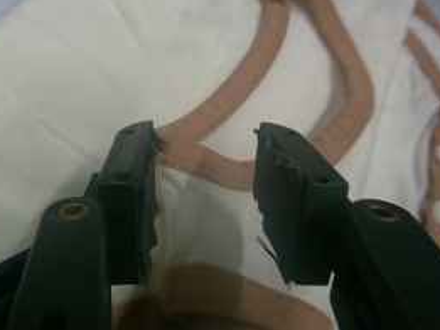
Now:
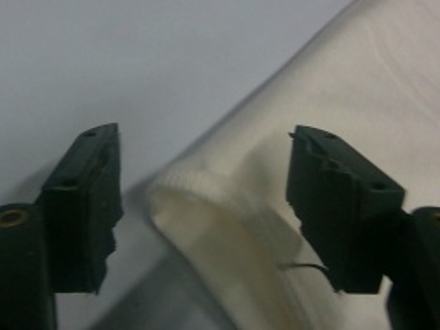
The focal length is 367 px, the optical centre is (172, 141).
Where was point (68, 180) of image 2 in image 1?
on the gripper
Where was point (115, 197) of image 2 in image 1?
on the gripper
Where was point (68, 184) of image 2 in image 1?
on the gripper
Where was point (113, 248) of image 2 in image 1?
on the gripper
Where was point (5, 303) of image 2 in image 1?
on the gripper
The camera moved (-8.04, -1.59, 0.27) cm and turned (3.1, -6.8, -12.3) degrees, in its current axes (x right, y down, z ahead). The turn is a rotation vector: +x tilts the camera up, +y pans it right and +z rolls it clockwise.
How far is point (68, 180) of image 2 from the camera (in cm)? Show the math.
Match in image 1: it moves with the camera, so can't triangulate
Depth by eye ≈ 7.4 cm
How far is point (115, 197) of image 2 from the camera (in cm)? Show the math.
Match in image 1: it moves with the camera, so can't triangulate
Depth by eye ≈ 9.1 cm
